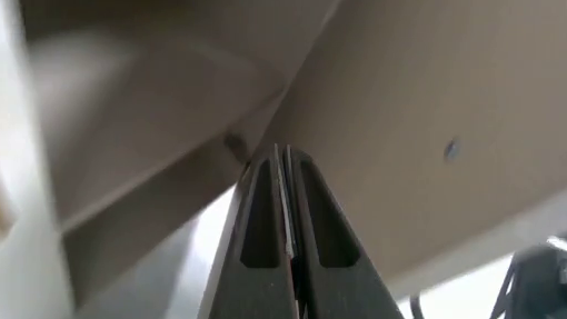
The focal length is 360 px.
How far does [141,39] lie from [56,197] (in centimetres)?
26.7

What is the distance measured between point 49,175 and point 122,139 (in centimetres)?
8.2

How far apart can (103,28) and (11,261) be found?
0.33 m

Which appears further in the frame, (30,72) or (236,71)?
(236,71)

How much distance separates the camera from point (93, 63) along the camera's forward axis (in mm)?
424

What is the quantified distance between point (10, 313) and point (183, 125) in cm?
25.6

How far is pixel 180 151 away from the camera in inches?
15.75

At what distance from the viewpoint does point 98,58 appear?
0.43 m

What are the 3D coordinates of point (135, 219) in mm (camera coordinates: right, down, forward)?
(-258, 104, 607)

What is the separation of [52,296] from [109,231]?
20.9cm

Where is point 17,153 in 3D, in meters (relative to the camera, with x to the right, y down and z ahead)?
(-0.148, -0.003, 0.190)

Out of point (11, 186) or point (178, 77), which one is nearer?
point (11, 186)

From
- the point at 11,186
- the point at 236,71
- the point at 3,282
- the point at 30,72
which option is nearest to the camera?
the point at 11,186

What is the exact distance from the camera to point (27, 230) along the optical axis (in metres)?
0.25

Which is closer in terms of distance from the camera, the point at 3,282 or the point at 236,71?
the point at 3,282

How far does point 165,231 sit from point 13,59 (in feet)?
1.67

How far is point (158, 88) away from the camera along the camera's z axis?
442mm

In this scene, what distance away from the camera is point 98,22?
1.558 feet

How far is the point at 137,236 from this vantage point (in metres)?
0.59

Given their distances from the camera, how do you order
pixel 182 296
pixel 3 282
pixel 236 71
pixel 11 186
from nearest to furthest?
pixel 11 186 < pixel 3 282 < pixel 236 71 < pixel 182 296

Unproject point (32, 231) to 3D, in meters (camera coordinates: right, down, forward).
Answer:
(-0.189, 0.054, 0.255)

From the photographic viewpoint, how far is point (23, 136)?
0.19 m

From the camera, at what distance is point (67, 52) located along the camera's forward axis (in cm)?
41.7
